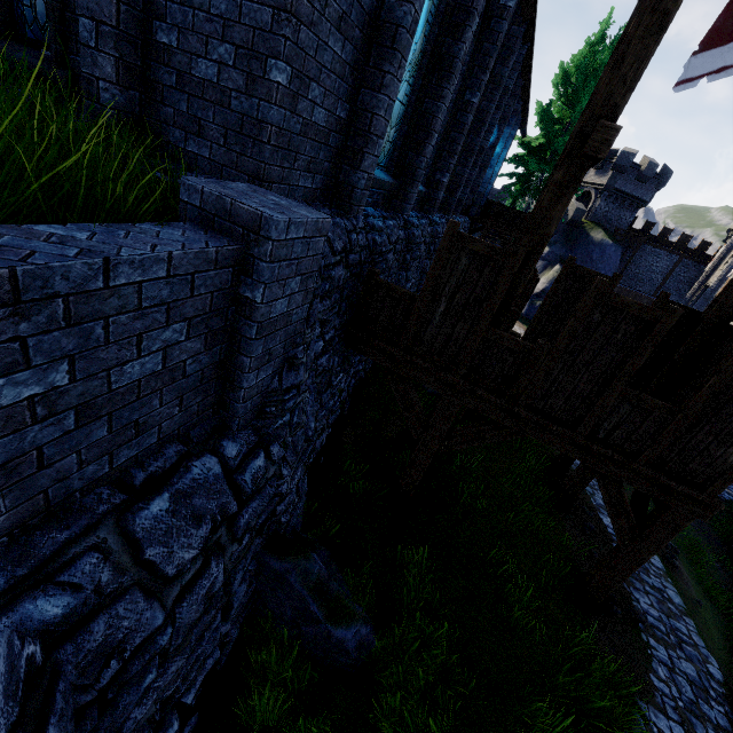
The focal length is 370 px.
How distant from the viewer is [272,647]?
15.3ft

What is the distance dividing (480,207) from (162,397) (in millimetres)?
23898

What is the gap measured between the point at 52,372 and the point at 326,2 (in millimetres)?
4460

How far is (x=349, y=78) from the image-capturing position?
482 cm

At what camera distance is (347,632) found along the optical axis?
4.68m

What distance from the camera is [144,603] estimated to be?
9.05 ft

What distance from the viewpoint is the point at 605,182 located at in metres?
38.2

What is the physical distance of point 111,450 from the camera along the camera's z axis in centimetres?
272

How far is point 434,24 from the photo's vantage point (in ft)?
21.1

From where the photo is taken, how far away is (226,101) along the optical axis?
4.01 meters

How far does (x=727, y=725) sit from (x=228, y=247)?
10349 millimetres

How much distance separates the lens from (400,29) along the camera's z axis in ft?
15.3

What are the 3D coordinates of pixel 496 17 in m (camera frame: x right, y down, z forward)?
(3.13, -8.40, 8.83)

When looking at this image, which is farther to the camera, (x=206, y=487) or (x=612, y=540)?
(x=612, y=540)

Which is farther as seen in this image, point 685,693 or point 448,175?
point 448,175

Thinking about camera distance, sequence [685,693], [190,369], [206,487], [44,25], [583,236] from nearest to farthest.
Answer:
[190,369] → [206,487] → [44,25] → [685,693] → [583,236]

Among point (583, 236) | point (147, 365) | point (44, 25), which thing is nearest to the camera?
point (147, 365)

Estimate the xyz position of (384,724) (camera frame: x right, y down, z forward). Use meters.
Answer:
(0.20, 4.06, 4.16)

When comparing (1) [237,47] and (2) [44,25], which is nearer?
(1) [237,47]

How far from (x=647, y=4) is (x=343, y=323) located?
17.3 feet

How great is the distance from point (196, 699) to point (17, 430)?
3.97 meters

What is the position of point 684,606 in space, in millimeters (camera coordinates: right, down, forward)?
(7202, 5437, 8305)

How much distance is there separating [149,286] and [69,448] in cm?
117
